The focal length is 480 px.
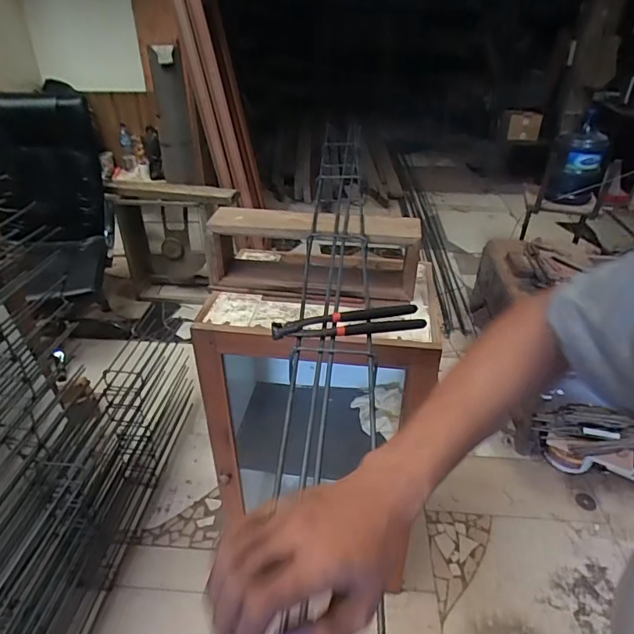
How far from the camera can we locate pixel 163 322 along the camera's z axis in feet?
8.413

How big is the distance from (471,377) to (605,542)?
1.604 metres

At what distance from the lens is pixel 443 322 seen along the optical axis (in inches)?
103.58

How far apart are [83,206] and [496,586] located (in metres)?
2.442

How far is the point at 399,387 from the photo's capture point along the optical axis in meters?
1.371

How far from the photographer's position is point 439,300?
2.745 meters

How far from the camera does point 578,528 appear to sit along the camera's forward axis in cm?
161.0

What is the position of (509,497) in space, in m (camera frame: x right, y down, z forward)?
(0.689, 0.647, 1.710)

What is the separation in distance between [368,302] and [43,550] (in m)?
1.121

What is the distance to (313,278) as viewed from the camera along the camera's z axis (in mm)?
1036

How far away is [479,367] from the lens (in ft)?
1.258

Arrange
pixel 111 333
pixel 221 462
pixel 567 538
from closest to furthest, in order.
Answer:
pixel 221 462, pixel 567 538, pixel 111 333

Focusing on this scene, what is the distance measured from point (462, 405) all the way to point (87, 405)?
196.9 centimetres

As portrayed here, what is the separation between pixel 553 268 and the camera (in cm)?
224.9

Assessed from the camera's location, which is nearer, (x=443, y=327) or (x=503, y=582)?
(x=503, y=582)

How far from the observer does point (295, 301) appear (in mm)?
1045

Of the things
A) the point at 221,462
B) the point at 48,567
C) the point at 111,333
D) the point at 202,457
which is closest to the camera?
the point at 221,462

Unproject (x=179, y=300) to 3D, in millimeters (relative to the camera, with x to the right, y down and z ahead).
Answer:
(-817, -100, 2848)

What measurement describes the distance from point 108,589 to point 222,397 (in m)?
0.819

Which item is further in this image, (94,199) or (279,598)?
(94,199)

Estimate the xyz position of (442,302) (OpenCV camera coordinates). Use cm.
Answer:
(72.6, -8.4, 276.5)

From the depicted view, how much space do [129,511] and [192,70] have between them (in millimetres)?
2172
